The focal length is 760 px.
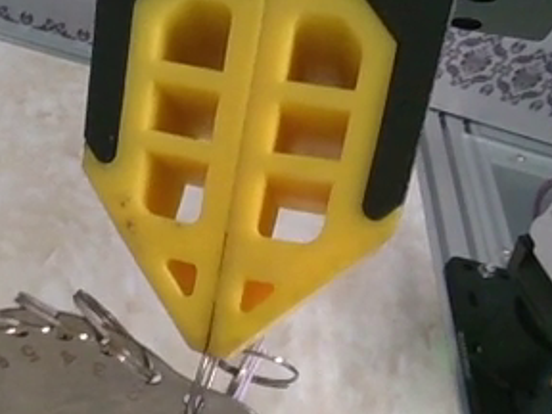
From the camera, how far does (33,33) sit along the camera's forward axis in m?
0.73

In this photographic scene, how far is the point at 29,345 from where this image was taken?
147 mm

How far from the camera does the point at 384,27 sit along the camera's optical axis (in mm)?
108

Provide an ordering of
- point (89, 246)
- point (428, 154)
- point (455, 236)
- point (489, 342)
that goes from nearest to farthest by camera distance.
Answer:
point (89, 246) < point (489, 342) < point (455, 236) < point (428, 154)

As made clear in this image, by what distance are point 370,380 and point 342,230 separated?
1.542 ft

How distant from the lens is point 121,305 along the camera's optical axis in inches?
20.69

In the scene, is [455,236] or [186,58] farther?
[455,236]

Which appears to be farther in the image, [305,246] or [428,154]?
[428,154]

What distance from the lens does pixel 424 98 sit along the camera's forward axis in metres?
0.11

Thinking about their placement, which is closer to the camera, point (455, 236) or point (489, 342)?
point (489, 342)

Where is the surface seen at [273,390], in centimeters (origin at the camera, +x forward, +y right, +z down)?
(52.7, -0.3, 12.7)

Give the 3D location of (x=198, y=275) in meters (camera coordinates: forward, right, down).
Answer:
(0.120, -0.013, 0.011)

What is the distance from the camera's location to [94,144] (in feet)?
0.39

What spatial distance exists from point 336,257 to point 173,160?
0.097ft

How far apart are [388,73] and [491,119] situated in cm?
77.2

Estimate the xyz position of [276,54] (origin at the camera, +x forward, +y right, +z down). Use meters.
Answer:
(0.111, 0.000, -0.022)

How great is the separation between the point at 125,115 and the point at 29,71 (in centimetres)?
57.4

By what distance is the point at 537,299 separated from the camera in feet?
1.75

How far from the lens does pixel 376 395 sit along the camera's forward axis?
0.56 meters

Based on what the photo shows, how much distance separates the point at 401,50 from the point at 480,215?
661mm

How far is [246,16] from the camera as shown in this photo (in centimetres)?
11.0

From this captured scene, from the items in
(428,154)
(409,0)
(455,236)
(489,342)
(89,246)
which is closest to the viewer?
(409,0)
